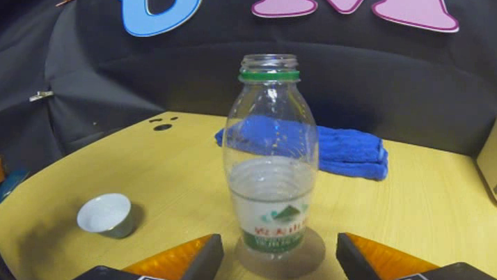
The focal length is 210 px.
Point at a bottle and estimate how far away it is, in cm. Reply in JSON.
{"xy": [269, 142], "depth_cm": 12.1}
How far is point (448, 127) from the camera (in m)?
0.339
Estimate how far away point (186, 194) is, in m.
0.272
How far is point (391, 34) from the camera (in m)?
0.238
